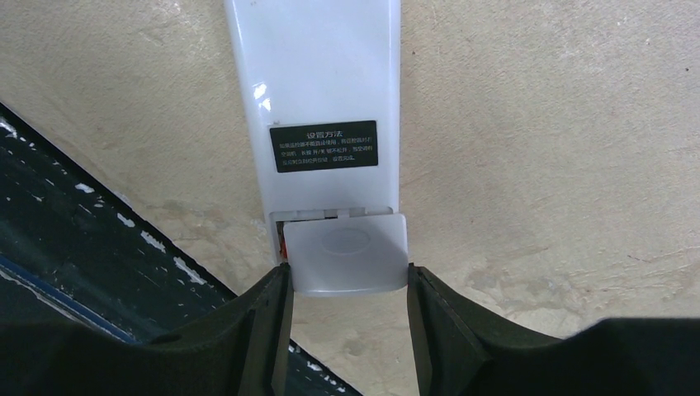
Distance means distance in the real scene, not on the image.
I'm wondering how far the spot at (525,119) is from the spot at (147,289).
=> About 7.5 inches.
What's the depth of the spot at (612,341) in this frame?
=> About 1.3 inches.
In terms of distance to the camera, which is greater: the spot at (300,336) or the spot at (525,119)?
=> The spot at (300,336).
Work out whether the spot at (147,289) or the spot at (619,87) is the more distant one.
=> The spot at (147,289).
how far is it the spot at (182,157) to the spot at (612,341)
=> About 6.0 inches.
